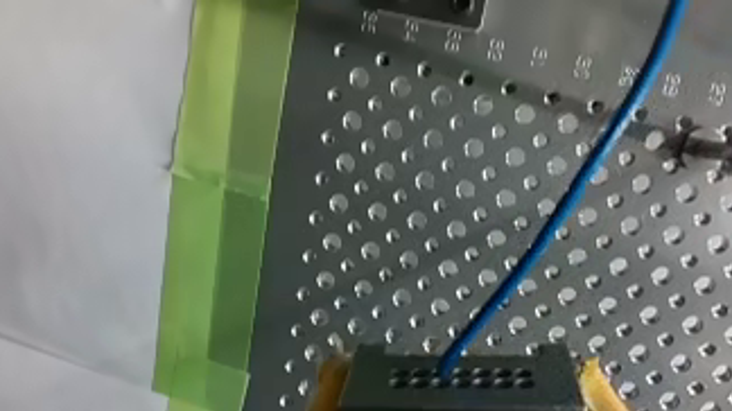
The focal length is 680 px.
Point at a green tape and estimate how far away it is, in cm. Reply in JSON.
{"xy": [240, 32], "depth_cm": 32.1}
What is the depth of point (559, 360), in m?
0.126
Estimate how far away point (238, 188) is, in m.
0.338
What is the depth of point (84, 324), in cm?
36.6
